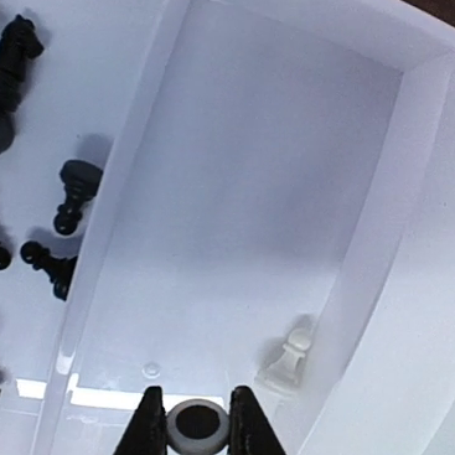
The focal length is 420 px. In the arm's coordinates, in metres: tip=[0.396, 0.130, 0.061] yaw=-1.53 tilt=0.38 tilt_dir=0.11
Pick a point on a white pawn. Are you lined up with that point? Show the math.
White pawn: at (279, 377)
Spot straight below the gripper: (197, 406)
Gap right in the picture ≈ 0.028 m
Gap up in the picture ≈ -0.018 m, ignoring height (the point only appears above the landing spot because of the viewpoint)
Picture right, in the arm's axes = (cos(yaw), sin(yaw)) = (cos(-1.53), sin(-1.53)) = (0.041, -0.999)
Picture up, in the arm's axes = (-sin(yaw), cos(yaw)) = (0.999, 0.041)
Move = gap right · picture right + gap up · picture up = 0.028 · (0.041, -0.999) + (-0.018) · (0.999, 0.041) = (-0.017, -0.029) m
Goal = tip + move = (0.396, 0.130) + (-0.017, -0.029) = (0.379, 0.101) m
Distance to move = √((-0.017)² + (-0.029)²) = 0.034 m
Lined up (within 0.02 m)? 0.034 ≥ 0.02, so no
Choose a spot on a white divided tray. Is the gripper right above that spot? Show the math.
White divided tray: at (326, 160)
Spot straight below the gripper: (197, 406)
Gap right in the picture ≈ 0.043 m
Gap up in the picture ≈ 0.059 m
Picture right, in the arm's axes = (cos(yaw), sin(yaw)) = (cos(-1.53), sin(-1.53)) = (0.041, -0.999)
Picture up, in the arm's axes = (-sin(yaw), cos(yaw)) = (0.999, 0.041)
Move = gap right · picture right + gap up · picture up = 0.043 · (0.041, -0.999) + 0.059 · (0.999, 0.041) = (0.061, -0.041) m
Goal = tip + move = (0.396, 0.130) + (0.061, -0.041) = (0.457, 0.089) m
Distance to move = √(0.061² + (-0.041)²) = 0.073 m
Lined up (within 0.02 m)? 0.073 ≥ 0.02, so no
